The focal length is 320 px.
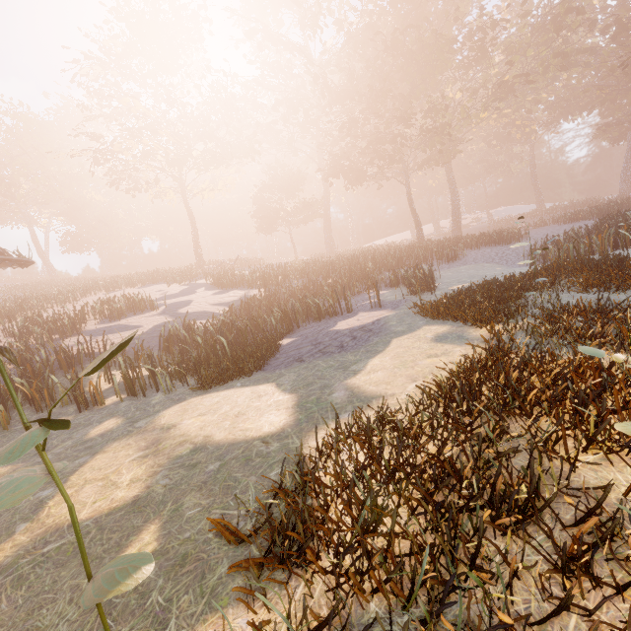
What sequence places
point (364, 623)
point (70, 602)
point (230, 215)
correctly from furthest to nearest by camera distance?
point (230, 215) → point (70, 602) → point (364, 623)

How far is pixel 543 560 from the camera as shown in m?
2.27

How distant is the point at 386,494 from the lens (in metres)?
3.24

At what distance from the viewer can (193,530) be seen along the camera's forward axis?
135 inches

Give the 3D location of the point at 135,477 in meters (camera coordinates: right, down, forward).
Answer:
(-2.75, 2.48, 4.82)

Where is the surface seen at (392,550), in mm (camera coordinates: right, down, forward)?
(600, 1824, 2447)

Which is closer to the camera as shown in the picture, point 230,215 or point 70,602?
point 70,602

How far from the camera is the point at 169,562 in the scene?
3088 millimetres

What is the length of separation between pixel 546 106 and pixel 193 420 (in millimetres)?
60362

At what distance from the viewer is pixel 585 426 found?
10.7 ft

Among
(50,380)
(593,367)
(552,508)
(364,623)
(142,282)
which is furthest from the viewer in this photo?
(142,282)

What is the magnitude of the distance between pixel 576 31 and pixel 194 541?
53.2m

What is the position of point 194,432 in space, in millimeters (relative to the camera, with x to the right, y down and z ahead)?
(-2255, 2181, 5891)

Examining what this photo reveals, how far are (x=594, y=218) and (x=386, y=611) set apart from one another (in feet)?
136

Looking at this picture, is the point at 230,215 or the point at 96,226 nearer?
the point at 96,226

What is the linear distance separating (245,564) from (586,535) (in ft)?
8.63

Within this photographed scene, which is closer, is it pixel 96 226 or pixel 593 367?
pixel 593 367

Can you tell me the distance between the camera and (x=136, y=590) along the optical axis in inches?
113

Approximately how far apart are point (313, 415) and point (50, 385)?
9.50 m

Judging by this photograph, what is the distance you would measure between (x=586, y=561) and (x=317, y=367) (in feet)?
19.7

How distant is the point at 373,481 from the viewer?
137 inches

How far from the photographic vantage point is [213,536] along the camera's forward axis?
3.27m

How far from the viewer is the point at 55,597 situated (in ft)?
9.89
